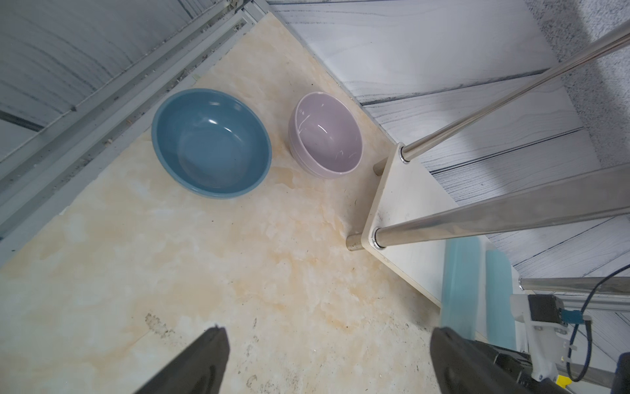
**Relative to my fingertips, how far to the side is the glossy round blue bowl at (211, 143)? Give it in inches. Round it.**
5 inches left

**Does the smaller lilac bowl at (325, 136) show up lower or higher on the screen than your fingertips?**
higher

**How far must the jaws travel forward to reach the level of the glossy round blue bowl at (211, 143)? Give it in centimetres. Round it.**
around 21 centimetres

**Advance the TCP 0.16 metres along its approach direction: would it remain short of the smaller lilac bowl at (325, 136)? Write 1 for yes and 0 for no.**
1

